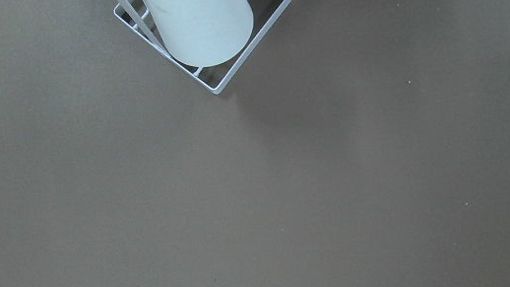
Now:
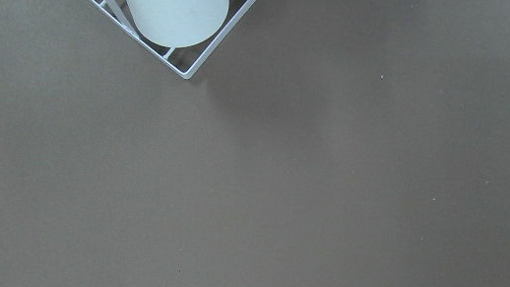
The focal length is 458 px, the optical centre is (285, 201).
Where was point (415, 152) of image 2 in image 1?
[446, 156]
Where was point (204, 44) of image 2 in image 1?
[231, 61]
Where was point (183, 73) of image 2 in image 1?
[213, 88]
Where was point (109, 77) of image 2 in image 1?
[144, 95]
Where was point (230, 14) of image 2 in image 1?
[256, 29]
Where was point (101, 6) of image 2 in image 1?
[134, 28]
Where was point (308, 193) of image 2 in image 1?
[338, 201]
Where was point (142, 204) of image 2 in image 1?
[178, 216]
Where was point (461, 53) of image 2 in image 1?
[490, 54]
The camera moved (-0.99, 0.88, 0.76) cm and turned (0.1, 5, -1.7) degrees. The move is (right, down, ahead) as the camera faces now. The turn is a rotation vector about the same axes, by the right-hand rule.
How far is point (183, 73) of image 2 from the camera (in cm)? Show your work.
In image 1: (213, 88)
Lens distortion: small
Corrected for the turn = (213, 88) rotated by (-0.1, -5, 1.7) degrees = (175, 84)
Shift in y = 84 − 73 = 11 px
Pixels from centre = 84 − 201 = -117 px
Depth = (focal length × move down − pixels from centre × move ahead) / shift = (458 × 0.88 − (-117) × 0.76) / 11 = (403.04 − (-88.92)) / 11 = 491.96 / 11 = 44.7 cm
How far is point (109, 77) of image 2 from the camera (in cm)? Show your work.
In image 1: (144, 95)
Lens distortion: small
Corrected for the turn = (144, 95) rotated by (-0.1, -5, 1.7) degrees = (102, 88)
Shift in y = 88 − 77 = 11 px
Pixels from centre = 88 − 201 = -113 px
Depth = (focal length × move down − pixels from centre × move ahead) / shift = (458 × 0.88 − (-113) × 0.76) / 11 = (403.04 − (-85.88)) / 11 = 488.92 / 11 = 44.4 cm
